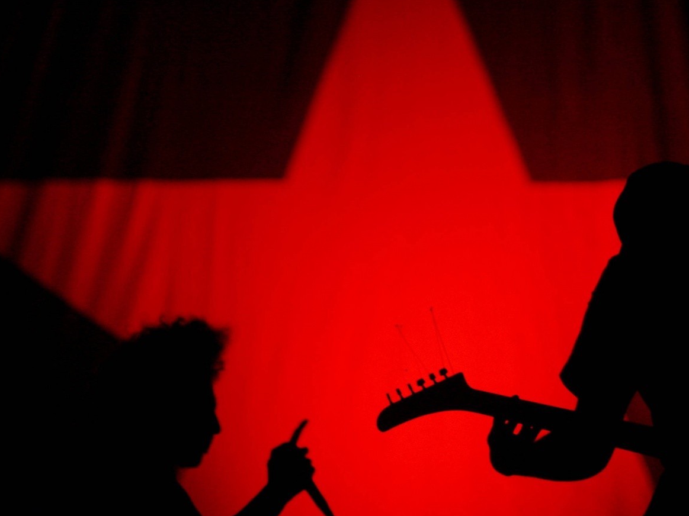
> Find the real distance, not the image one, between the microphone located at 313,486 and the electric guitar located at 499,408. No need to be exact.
0.4 meters
